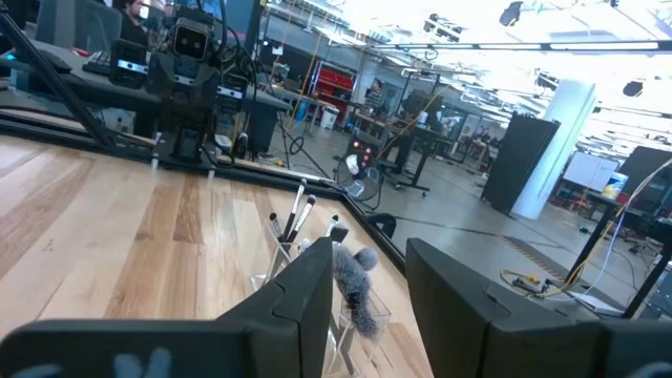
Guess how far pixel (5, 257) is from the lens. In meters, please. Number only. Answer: 0.317
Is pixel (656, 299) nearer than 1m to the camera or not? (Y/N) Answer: N
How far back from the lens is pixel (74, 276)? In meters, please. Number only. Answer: 0.322
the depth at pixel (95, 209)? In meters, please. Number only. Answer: 0.452
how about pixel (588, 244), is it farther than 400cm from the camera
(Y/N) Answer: N
